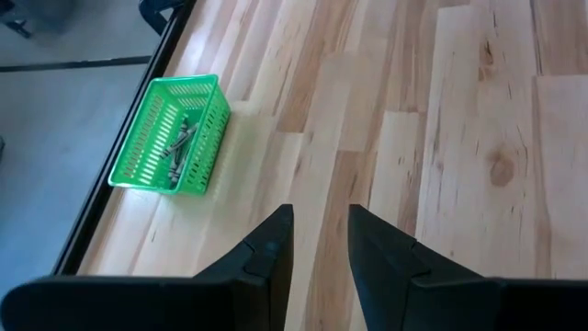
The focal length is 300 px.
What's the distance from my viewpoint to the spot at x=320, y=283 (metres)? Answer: ~0.280 metres
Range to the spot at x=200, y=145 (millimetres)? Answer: ~344 millimetres
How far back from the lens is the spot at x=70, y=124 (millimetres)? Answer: ~2122 millimetres
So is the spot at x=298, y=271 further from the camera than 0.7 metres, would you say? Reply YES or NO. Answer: NO
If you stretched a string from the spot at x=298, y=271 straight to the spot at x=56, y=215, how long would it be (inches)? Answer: ~82.8 inches
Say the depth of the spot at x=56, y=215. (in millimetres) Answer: ~1792 millimetres
